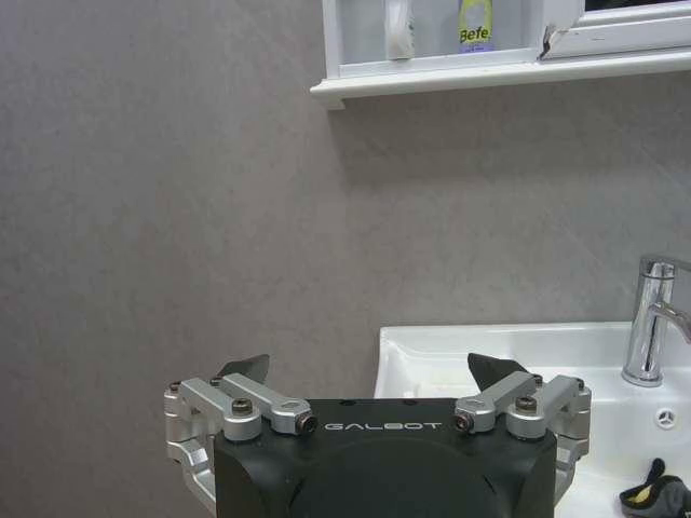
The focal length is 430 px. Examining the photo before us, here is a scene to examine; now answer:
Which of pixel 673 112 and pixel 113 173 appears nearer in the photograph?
pixel 673 112

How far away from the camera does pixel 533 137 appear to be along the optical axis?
25.64 inches

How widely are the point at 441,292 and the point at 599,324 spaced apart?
26.1cm

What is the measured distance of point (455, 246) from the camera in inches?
27.56

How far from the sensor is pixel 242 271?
75.5 cm

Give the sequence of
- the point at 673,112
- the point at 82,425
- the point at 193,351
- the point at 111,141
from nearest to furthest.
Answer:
the point at 673,112 < the point at 111,141 < the point at 193,351 < the point at 82,425

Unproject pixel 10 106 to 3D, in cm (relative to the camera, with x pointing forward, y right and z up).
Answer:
(74.1, -59.6, 28.2)

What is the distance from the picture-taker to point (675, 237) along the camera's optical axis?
658mm

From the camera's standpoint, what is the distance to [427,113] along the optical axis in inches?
26.09

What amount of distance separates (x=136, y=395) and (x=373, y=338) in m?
0.490

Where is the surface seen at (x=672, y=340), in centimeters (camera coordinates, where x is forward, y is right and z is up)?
(66.2, 51.2, -11.9)

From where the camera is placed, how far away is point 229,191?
72.8cm

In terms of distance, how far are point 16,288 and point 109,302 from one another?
0.194 meters

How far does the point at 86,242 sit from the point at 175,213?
7.42 inches

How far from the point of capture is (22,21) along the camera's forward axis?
70.9 centimetres

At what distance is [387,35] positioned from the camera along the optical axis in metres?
0.554

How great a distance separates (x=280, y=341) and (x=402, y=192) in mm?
345

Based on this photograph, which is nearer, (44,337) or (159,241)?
(159,241)

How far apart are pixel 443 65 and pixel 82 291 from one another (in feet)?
2.455

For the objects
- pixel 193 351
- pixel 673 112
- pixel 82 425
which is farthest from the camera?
pixel 82 425

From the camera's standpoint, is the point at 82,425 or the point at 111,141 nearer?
the point at 111,141

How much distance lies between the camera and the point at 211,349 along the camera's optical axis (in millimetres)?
796

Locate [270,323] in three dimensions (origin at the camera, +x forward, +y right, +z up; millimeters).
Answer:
(770, -140, -105)
